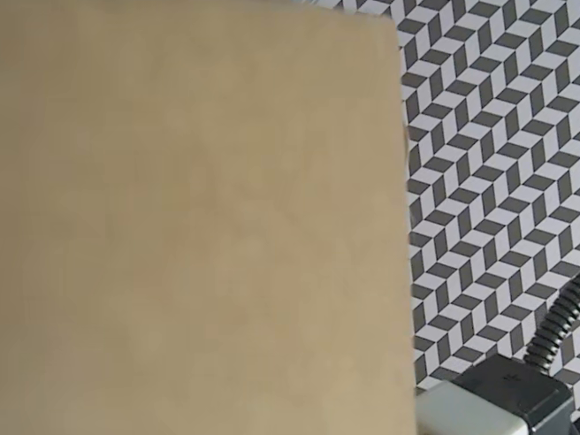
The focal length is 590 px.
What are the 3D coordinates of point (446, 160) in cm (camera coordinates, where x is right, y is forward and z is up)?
(20.5, 74.3, 6.4)

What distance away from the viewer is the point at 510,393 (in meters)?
0.157

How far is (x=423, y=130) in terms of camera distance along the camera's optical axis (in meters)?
0.751

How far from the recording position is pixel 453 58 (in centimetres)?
74.7

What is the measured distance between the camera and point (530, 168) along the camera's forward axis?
722 mm

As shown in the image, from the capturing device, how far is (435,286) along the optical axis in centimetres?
74.0

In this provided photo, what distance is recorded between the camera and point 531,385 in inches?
6.25

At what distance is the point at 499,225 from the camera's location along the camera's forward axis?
72.7 cm

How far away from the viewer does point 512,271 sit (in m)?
0.721

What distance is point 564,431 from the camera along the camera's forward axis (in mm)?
158
